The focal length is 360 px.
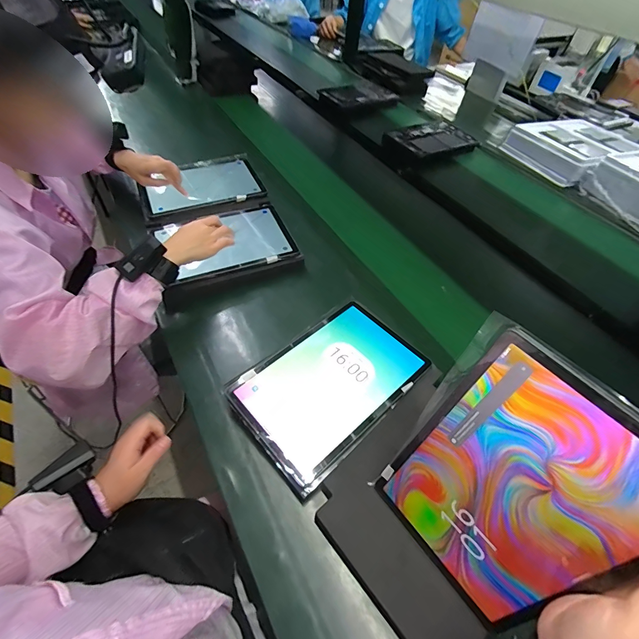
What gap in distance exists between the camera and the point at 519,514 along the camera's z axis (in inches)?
12.06

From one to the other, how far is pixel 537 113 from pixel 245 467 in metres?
1.539

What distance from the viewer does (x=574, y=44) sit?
4.318 ft

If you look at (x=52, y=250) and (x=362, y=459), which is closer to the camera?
(x=362, y=459)

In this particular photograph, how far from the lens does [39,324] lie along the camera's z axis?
47.0 cm

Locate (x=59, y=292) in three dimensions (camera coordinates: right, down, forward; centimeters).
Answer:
(-35.7, -3.7, 48.5)

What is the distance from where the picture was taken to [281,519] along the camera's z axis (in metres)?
0.425

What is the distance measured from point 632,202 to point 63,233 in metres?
1.228

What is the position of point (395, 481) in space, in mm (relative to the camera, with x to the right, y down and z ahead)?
(85, 181, 404)

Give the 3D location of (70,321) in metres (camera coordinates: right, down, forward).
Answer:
(-0.329, 0.002, 0.467)

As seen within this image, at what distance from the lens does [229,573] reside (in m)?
0.447

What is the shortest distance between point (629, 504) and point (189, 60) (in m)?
1.464

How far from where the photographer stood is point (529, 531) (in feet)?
0.996

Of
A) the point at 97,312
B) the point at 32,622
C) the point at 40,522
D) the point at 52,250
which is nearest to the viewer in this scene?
the point at 32,622

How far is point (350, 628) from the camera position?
36.9 centimetres

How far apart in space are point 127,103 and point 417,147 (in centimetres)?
103.4

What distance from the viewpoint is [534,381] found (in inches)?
10.87

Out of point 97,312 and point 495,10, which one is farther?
point 495,10

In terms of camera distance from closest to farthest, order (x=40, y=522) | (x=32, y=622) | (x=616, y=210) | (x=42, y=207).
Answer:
(x=32, y=622) → (x=40, y=522) → (x=42, y=207) → (x=616, y=210)

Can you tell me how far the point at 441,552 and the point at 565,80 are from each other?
1768 mm

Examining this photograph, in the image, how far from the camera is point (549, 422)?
0.275 metres

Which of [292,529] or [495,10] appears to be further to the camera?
[495,10]

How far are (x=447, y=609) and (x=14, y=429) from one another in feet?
4.786
